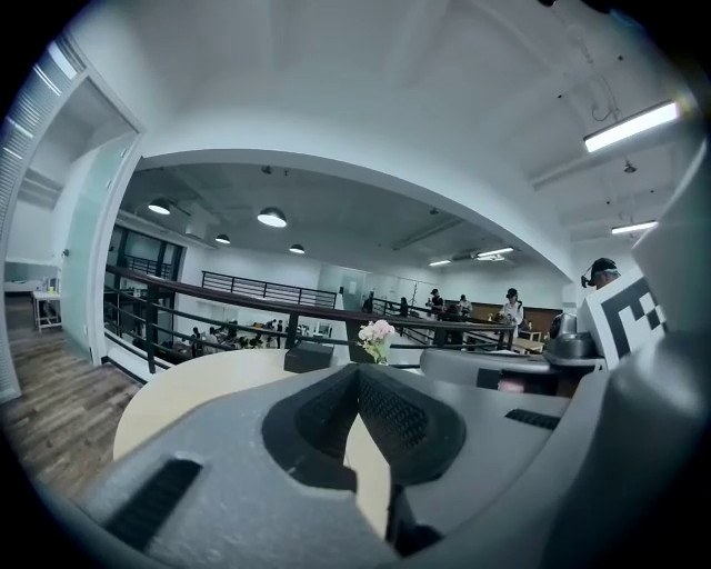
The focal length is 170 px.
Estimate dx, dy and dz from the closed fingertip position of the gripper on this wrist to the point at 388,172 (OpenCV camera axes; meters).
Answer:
(0.261, -0.919, 1.074)

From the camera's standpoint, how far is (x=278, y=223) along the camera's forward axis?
2607mm

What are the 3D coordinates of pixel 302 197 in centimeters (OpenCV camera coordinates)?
(-117.0, -191.2, 348.1)

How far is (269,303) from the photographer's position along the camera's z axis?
1041 mm

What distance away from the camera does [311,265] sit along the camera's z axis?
564.3 cm

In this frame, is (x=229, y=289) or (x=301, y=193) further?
(x=229, y=289)

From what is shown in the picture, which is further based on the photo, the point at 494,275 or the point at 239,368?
the point at 494,275

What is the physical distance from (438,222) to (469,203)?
2795 mm

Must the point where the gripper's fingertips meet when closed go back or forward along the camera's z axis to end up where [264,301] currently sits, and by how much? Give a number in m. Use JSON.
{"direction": "forward", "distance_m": 0.931}

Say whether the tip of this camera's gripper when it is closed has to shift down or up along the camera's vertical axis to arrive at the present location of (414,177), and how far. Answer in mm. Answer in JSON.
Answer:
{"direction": "up", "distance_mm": 932}

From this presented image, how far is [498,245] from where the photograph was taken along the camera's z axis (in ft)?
12.409

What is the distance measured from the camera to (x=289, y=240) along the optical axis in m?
5.139

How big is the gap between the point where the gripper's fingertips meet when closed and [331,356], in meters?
0.685

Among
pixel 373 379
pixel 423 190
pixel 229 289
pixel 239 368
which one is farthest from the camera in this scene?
pixel 229 289

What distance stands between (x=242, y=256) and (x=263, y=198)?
248.7cm

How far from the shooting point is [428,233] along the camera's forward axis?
171.45 inches

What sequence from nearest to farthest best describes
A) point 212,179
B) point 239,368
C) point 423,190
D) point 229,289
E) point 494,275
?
point 239,368 → point 423,190 → point 212,179 → point 494,275 → point 229,289

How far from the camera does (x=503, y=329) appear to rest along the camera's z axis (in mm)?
1478

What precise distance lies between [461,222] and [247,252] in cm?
637.4

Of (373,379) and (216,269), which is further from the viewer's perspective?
(216,269)

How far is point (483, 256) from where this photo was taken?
4042 mm

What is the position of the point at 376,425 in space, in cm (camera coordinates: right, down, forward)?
(1.3, 8.6, 8.1)

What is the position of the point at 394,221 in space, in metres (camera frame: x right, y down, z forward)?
(1.065, -1.575, 4.205)

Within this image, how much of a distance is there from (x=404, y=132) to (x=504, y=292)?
502.7 cm

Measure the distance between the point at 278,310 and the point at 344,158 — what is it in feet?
4.003

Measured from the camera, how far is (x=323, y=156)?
1.081 metres

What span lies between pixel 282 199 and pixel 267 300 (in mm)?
3433
